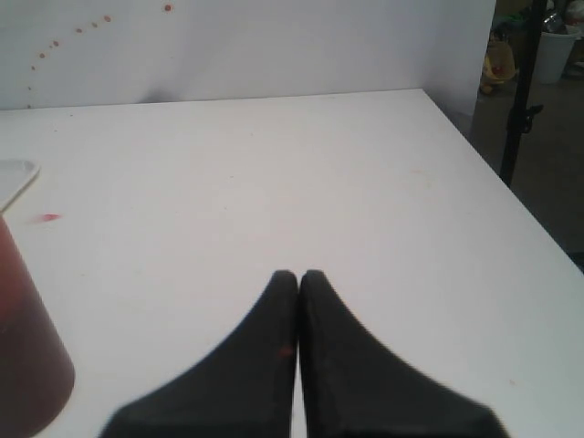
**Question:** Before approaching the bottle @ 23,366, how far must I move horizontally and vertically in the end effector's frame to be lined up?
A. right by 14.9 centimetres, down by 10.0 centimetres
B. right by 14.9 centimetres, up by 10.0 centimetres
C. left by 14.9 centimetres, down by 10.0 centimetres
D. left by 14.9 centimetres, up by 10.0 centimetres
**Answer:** C.

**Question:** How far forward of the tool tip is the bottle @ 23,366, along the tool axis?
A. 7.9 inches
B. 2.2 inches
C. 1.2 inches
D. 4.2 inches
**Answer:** D.

